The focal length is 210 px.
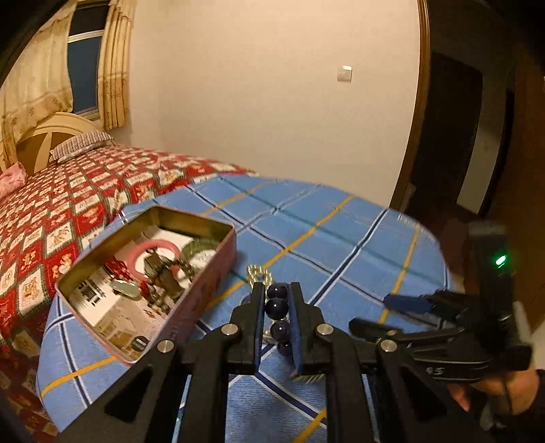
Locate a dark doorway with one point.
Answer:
(453, 153)

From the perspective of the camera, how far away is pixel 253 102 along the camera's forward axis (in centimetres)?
127.7

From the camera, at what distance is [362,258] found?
281 millimetres

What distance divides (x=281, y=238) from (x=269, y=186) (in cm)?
16.3

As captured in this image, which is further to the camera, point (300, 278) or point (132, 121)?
point (132, 121)

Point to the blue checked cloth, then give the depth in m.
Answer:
[340,245], 0.303 m

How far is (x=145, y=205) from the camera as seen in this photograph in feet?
1.12

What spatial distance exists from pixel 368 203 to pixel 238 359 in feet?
1.35

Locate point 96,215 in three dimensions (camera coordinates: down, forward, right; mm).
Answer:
(-41, 326, -379)

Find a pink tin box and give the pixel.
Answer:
(201, 290)

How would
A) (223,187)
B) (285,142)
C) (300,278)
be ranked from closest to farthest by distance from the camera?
(300,278) < (223,187) < (285,142)

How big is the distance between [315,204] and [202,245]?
0.735 ft

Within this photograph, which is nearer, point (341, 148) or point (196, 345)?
point (196, 345)

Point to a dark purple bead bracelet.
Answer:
[277,306]

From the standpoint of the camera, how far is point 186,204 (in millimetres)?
364

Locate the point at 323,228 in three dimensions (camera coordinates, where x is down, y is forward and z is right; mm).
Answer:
(-11, 335, 79)

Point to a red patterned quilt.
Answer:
(68, 204)

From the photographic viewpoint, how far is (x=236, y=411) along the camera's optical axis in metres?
0.12

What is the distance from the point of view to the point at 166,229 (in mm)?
300

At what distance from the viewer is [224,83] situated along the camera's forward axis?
4.260 feet

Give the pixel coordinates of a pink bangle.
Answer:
(153, 245)

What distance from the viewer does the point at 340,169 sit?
4.046ft

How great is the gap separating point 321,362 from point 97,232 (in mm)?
430
